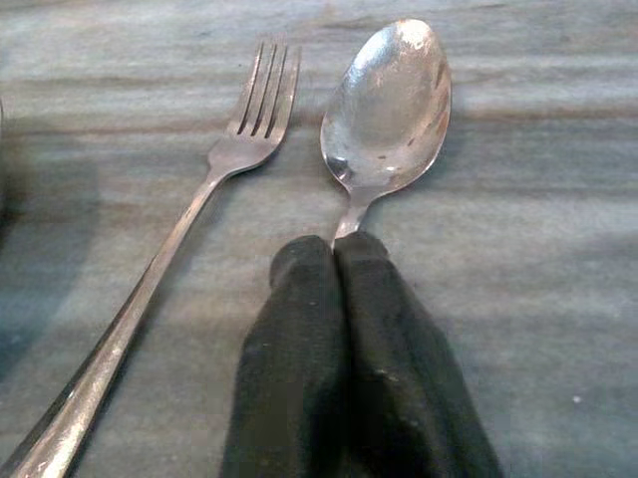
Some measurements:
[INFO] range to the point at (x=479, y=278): 3.8 inches
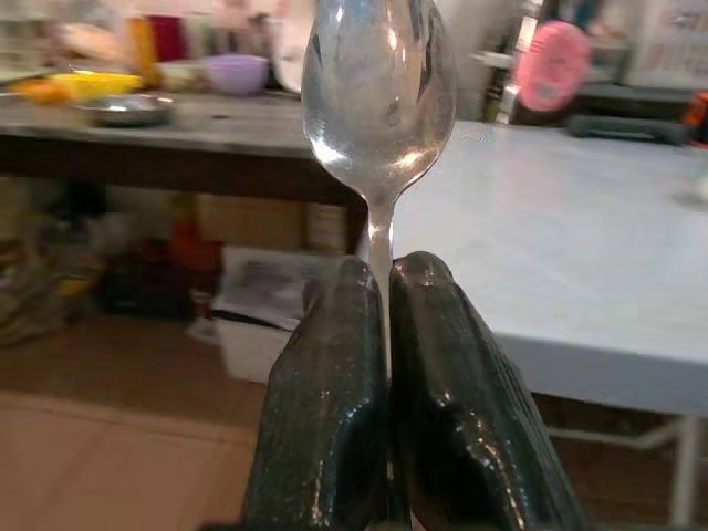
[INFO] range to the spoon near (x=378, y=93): 4.6 inches
